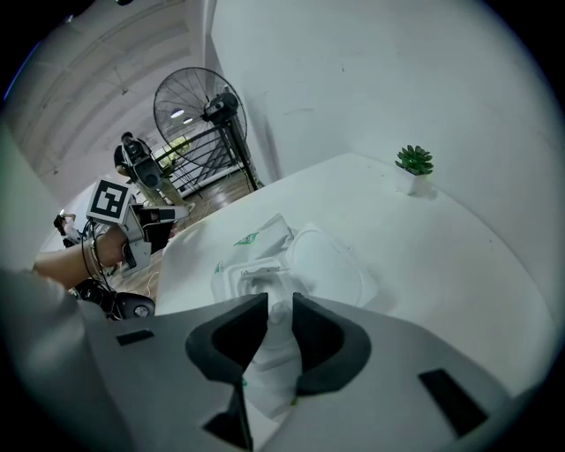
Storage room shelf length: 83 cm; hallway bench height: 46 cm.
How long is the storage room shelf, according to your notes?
83 cm
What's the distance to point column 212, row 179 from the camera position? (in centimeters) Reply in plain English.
Estimated at 257.0 cm.
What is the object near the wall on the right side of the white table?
It is a small green succulent-like plant in a white pot.
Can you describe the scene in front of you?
I see a white table against a plain white wall, with white plastic-looking packaging in front of my gripper and a small potted plant farther back. On the left, an arm reaches in beside a device with a black-and-white square marker. A large black fan stands in the background.
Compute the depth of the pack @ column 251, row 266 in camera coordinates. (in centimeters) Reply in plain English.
Estimated at 13.2 cm.
